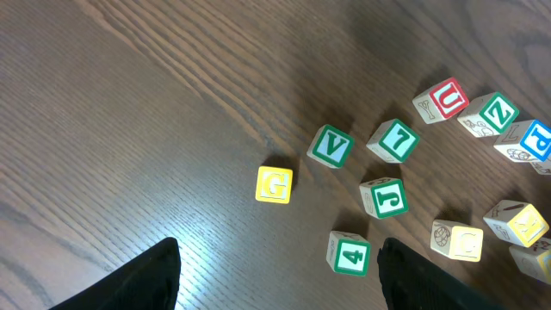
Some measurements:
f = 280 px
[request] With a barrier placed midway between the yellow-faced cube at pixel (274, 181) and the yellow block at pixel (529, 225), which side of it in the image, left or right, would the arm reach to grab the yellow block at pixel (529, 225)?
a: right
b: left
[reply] a: right
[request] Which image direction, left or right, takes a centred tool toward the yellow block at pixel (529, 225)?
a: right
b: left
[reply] a: right
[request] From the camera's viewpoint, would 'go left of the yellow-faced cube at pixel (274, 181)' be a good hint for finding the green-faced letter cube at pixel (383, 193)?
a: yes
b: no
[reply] b: no
